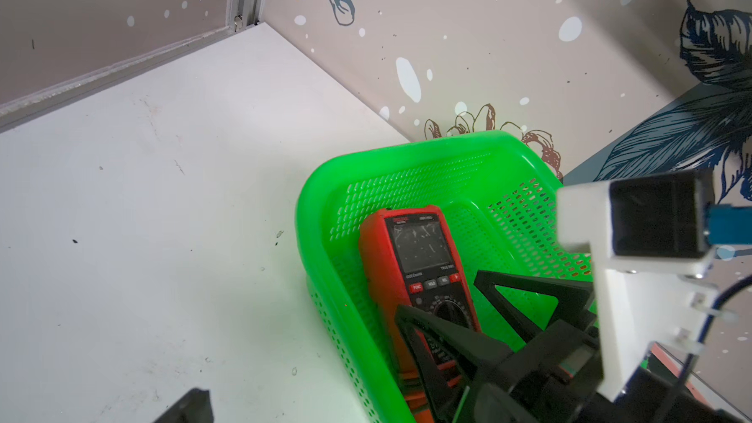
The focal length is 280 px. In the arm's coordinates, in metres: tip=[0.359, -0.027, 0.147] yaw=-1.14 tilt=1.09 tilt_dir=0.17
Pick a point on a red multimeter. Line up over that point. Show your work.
Red multimeter: pixel (410, 257)
Spot straight below the gripper: (259, 413)
Error right in the picture ≈ 0.096 m
Error up in the picture ≈ 0.108 m
Picture right, in the arm's axes = (cos(yaw), sin(yaw)) = (cos(-1.14), sin(-1.14)) = (0.418, -0.909)
Picture up, in the arm's axes = (-sin(yaw), cos(yaw)) = (0.909, 0.418)
Move = error right × picture right + error up × picture up = 0.096 × (0.418, -0.909) + 0.108 × (0.909, 0.418) = (0.138, -0.042) m
Goal = tip + move = (0.359, -0.027) + (0.138, -0.042) = (0.497, -0.069) m
Distance to move = √(0.138² + (-0.042)²) = 0.144 m
Lined up to begin with (within 0.02 m)? 0.144 ≥ 0.02, so no
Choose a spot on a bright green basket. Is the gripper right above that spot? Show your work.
Bright green basket: pixel (480, 174)
Spot straight below the gripper: (259, 413)
Error right in the picture ≈ 0.233 m
Error up in the picture ≈ 0.258 m
Picture right, in the arm's axes = (cos(yaw), sin(yaw)) = (cos(-1.14), sin(-1.14)) = (0.418, -0.909)
Picture up, in the arm's axes = (-sin(yaw), cos(yaw)) = (0.909, 0.418)
Move = error right × picture right + error up × picture up = 0.233 × (0.418, -0.909) + 0.258 × (0.909, 0.418) = (0.332, -0.104) m
Goal = tip + move = (0.359, -0.027) + (0.332, -0.104) = (0.691, -0.131) m
Distance to move = √(0.332² + (-0.104)²) = 0.348 m
Lined up (within 0.02 m)? 0.348 ≥ 0.02, so no
